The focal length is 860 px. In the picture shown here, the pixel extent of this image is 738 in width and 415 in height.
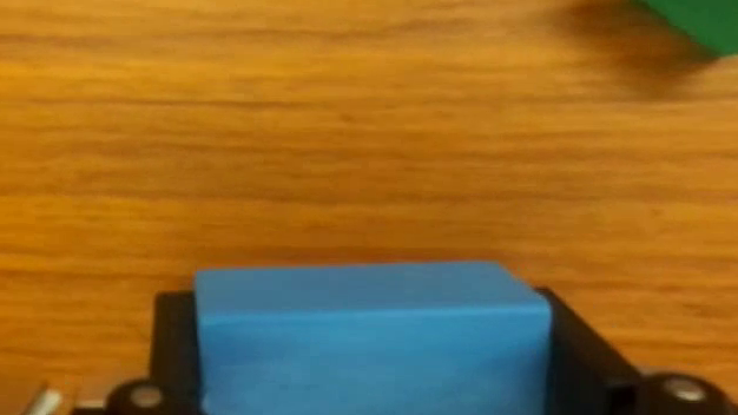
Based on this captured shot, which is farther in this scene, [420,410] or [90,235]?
[90,235]

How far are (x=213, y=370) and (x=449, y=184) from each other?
71 millimetres

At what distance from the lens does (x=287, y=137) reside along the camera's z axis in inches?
7.39

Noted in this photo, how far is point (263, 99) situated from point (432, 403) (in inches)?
2.93

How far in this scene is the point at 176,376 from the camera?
0.125 m

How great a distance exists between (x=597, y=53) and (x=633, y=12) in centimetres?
1.1

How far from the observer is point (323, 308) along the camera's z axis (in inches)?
5.81

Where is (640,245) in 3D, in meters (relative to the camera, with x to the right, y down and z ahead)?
(0.056, 0.008, 0.196)

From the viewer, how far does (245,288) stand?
15.6cm

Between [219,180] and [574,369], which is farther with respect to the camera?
[219,180]

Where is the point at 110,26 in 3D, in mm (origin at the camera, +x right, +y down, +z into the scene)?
(-56, -39, 182)

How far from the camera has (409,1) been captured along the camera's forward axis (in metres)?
0.187

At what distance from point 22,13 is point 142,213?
0.051 meters

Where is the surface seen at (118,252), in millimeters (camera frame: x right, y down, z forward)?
(-56, 10, 187)

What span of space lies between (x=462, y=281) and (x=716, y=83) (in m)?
0.072

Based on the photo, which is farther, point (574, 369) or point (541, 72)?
point (541, 72)

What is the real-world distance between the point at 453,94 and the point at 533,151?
21 mm

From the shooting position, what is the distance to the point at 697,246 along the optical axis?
19.7 cm

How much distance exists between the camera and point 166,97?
0.185m

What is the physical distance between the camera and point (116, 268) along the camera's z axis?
18.7 cm

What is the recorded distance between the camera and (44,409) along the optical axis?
0.361ft
